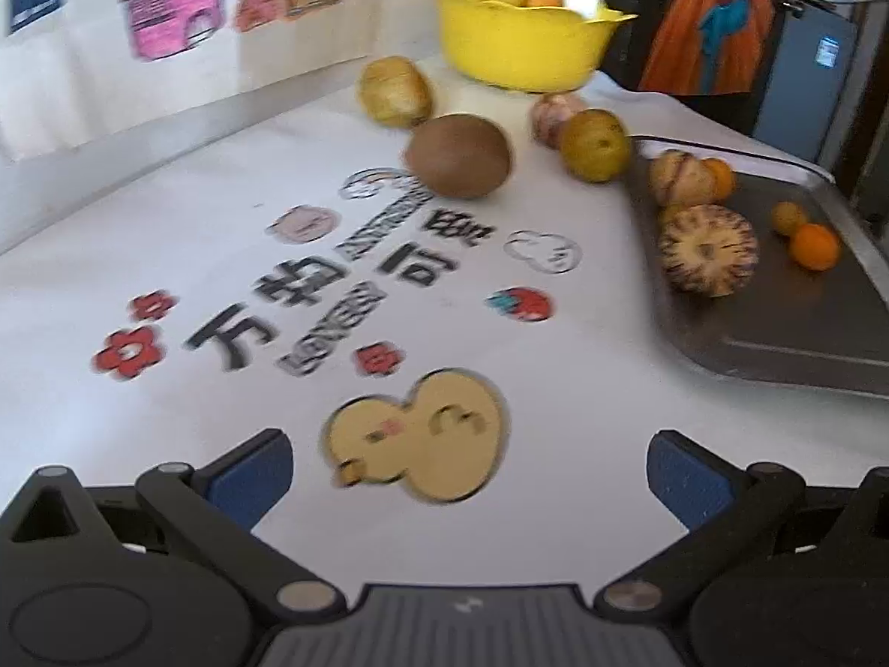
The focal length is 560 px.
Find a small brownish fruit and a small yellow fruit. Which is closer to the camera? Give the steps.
Small brownish fruit: at (458, 157), depth: about 31.1 cm
Small yellow fruit: at (596, 146), depth: about 35.5 cm
Compare the depths: 31.1 < 35.5
Closer to the camera: small brownish fruit
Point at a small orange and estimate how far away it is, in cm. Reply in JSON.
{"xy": [816, 248], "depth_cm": 30.9}
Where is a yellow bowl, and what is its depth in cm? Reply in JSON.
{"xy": [524, 48], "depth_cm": 47.7}
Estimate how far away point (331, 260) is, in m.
0.27
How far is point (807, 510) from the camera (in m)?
0.08
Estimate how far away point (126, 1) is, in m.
0.24
